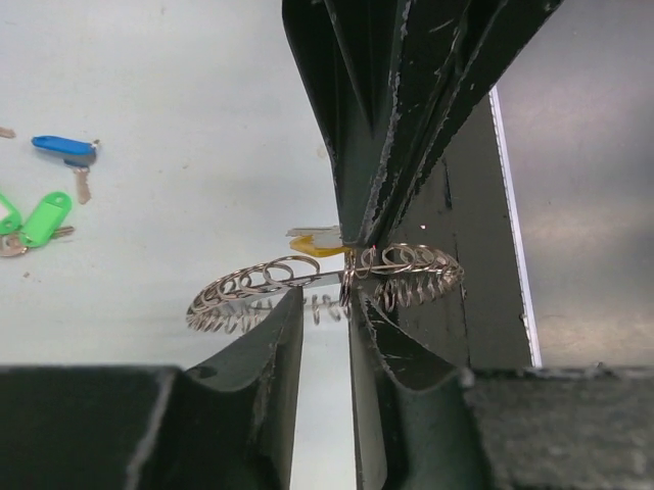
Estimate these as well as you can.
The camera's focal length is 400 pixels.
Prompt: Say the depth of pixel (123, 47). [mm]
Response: 362 millimeters.

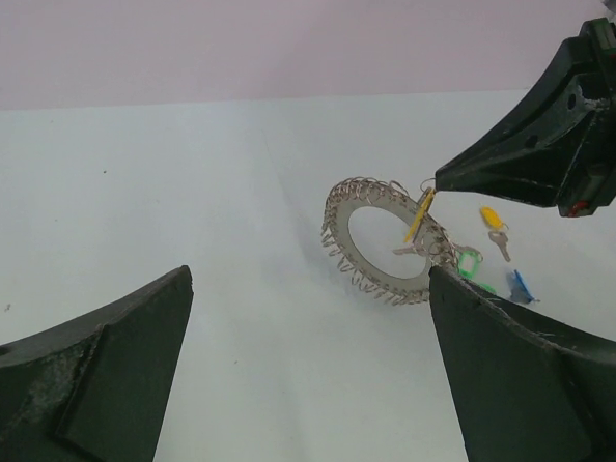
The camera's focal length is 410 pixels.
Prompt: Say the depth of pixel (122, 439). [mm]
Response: 97 millimeters.

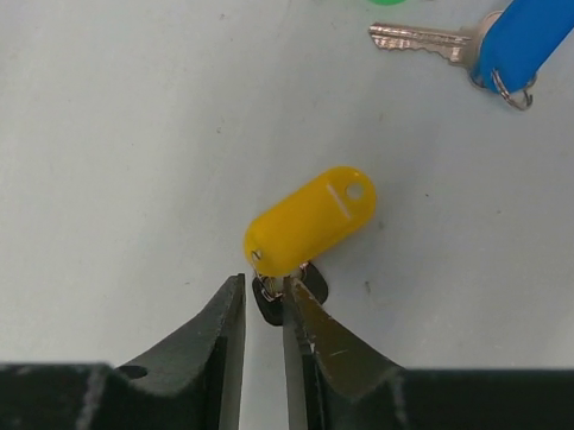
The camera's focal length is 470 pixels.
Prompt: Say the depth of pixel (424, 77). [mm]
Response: 153 millimeters.

